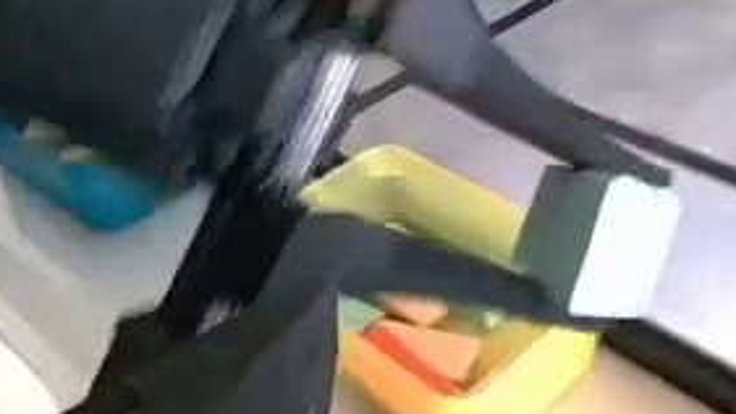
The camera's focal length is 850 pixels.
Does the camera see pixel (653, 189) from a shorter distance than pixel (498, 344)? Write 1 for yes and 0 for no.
1
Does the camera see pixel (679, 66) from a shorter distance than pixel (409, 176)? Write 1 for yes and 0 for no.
0
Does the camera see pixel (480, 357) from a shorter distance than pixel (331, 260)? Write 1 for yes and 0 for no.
0
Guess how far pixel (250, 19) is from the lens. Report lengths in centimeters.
about 18.5 cm
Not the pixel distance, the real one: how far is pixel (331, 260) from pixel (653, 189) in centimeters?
about 7.8 cm
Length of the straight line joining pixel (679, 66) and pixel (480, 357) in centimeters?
about 211.6 cm
